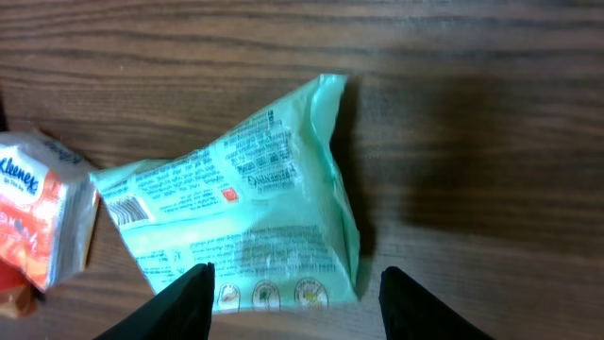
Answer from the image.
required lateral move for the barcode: Left.
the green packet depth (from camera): 11.4 cm.
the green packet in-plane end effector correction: Left by 2.2 cm / up by 1.1 cm.
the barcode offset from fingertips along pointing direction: 3.9 cm.
